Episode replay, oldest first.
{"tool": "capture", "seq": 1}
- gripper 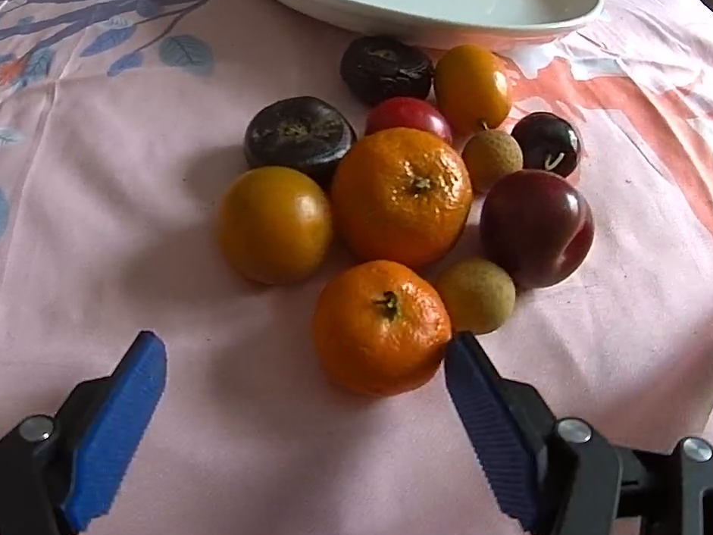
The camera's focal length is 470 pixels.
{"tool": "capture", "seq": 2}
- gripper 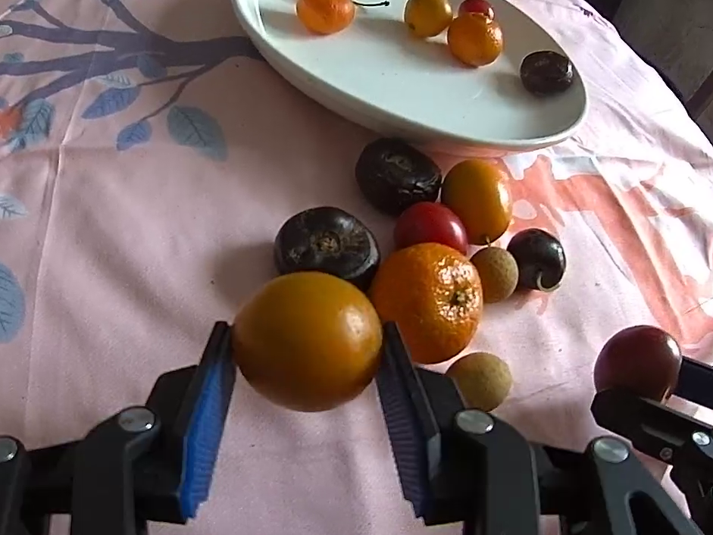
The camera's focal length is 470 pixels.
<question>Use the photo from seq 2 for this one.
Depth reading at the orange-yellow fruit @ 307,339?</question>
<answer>Around 100 mm.</answer>
